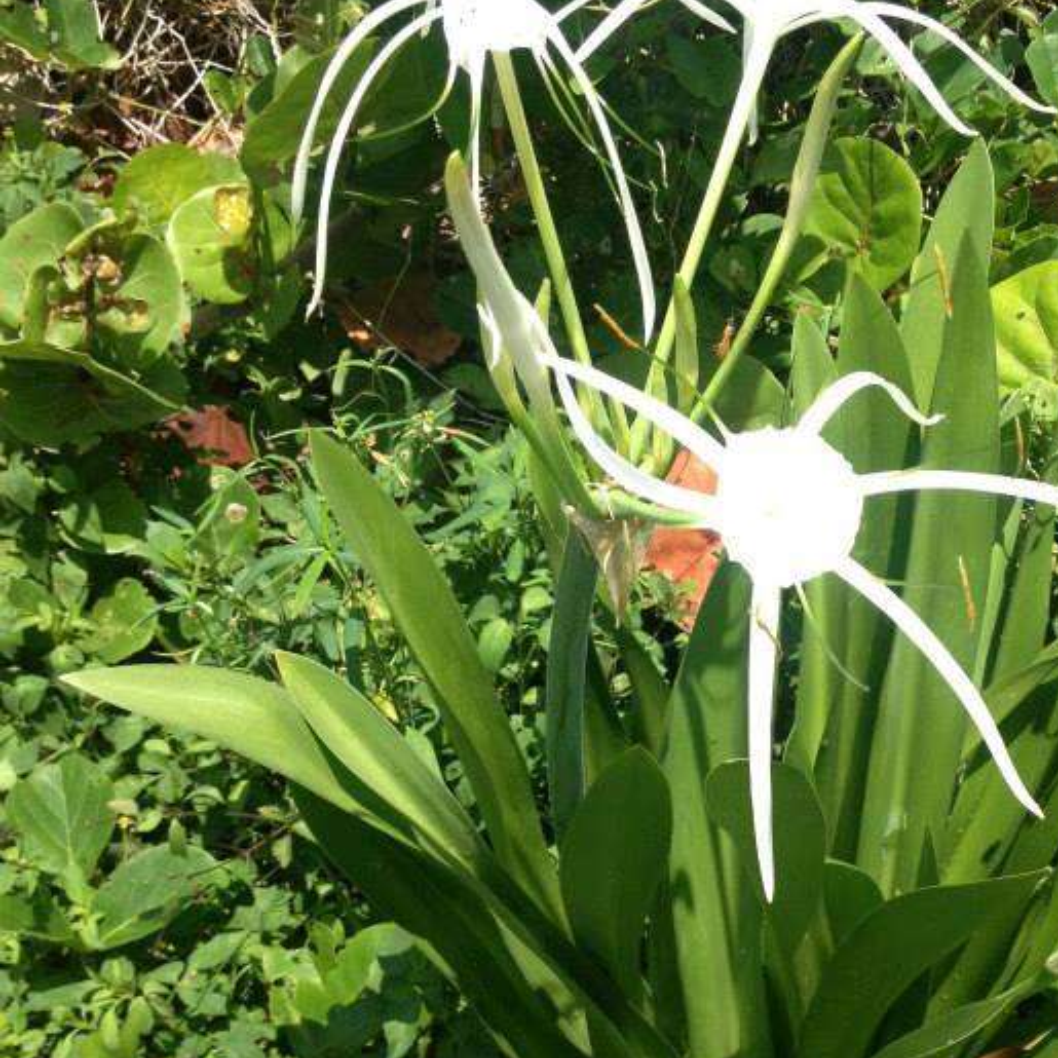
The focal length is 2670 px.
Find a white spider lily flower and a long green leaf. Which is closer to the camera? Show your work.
White spider lily flower: pixel (800, 535), depth ≈ 87.8 cm
Long green leaf: pixel (937, 592), depth ≈ 118.4 cm
Compare the depths: 87.8 < 118.4
Closer: white spider lily flower
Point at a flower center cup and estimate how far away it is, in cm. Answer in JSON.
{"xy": [785, 506], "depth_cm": 88.2}
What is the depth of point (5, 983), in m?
1.270
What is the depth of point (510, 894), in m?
1.165
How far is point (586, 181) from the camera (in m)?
1.573
